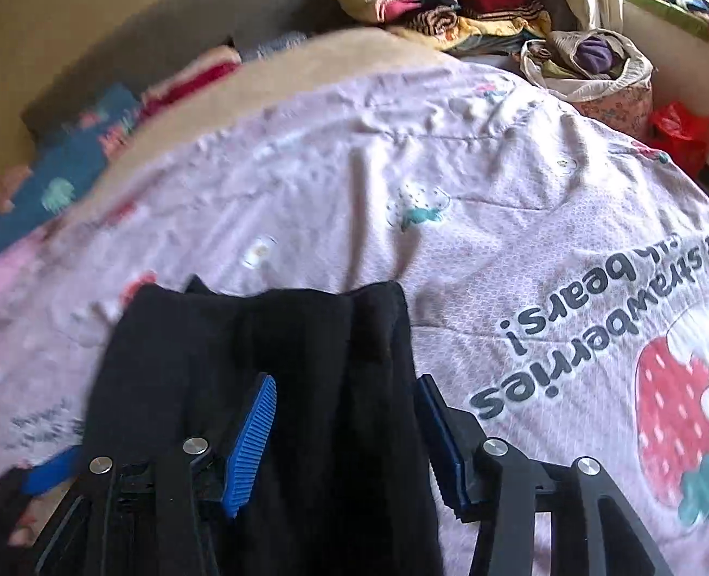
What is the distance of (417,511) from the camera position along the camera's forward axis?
0.356ft

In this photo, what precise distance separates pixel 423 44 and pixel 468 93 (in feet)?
3.09

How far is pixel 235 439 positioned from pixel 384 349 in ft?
0.27

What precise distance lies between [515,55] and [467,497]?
1500 mm

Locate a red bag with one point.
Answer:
(679, 128)

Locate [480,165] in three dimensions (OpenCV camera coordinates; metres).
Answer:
(0.115, -0.112, 0.274)

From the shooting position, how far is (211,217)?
33.9cm

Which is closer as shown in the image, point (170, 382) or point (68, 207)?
point (170, 382)

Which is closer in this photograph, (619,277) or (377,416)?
(377,416)

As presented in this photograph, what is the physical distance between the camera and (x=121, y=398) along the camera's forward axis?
6.17 inches

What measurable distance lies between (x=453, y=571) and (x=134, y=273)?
38.7 cm

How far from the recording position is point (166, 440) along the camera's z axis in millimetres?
140

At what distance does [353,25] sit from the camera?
1.20m

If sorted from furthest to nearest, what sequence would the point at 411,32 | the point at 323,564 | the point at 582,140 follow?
1. the point at 411,32
2. the point at 582,140
3. the point at 323,564

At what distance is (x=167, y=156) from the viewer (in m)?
0.45

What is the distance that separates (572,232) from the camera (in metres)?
0.19

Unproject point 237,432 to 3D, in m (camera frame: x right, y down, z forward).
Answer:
(-0.032, 0.039, 0.081)

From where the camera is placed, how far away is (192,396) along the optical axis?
0.510 feet
